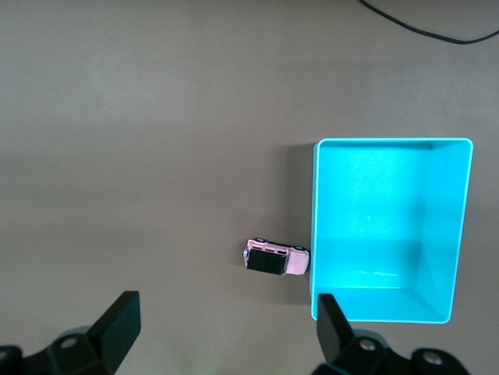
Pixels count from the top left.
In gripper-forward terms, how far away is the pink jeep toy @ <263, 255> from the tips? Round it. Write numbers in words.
Thirty-six centimetres
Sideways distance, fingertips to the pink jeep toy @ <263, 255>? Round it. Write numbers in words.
Right by four centimetres
